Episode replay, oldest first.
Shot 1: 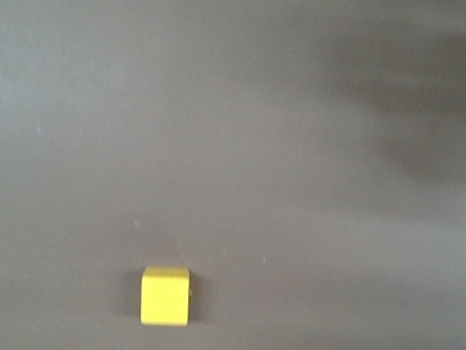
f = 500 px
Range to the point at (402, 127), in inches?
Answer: 22.3
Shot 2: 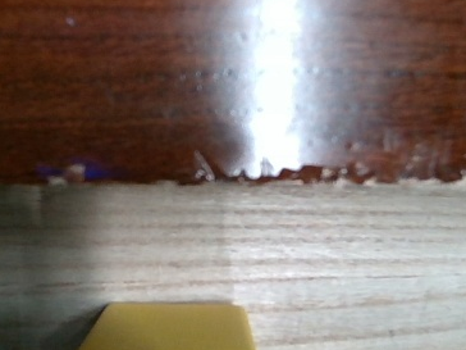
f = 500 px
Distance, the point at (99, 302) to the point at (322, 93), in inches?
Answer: 4.5
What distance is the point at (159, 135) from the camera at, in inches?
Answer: 3.2
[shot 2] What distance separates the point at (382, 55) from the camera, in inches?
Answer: 3.5
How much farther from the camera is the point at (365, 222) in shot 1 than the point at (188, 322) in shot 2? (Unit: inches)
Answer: 16.5
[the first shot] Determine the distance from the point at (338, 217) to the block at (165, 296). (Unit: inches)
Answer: 8.4
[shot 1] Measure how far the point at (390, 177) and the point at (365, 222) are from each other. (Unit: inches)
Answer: 2.2
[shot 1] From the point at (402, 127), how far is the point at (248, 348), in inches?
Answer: 12.0
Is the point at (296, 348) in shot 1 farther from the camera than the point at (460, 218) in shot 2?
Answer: Yep.
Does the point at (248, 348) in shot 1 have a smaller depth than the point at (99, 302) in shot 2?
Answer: Nope.
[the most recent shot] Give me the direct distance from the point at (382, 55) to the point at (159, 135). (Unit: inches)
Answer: 1.6
